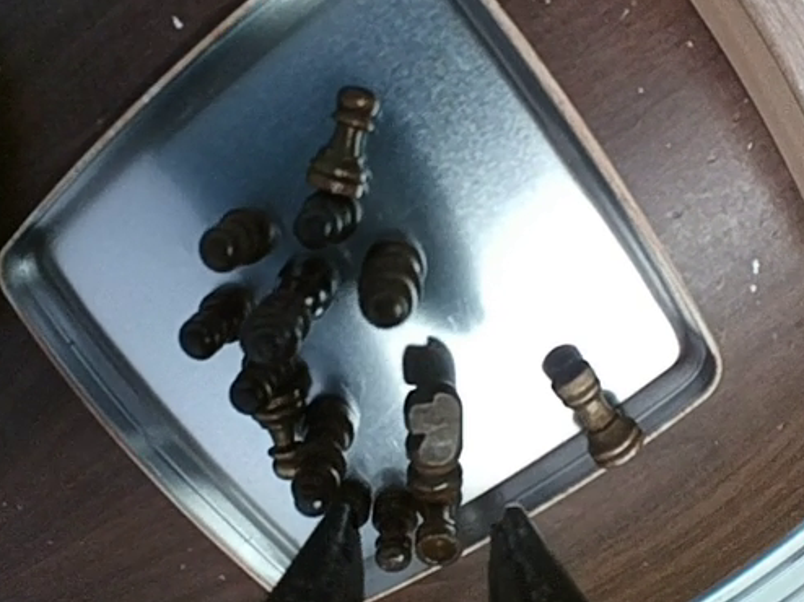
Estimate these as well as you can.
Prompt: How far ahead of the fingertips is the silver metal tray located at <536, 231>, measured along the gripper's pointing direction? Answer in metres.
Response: ~0.076 metres.

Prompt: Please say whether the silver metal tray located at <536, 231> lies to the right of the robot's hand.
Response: Yes.

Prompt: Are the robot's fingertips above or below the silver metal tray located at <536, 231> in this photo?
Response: Below.

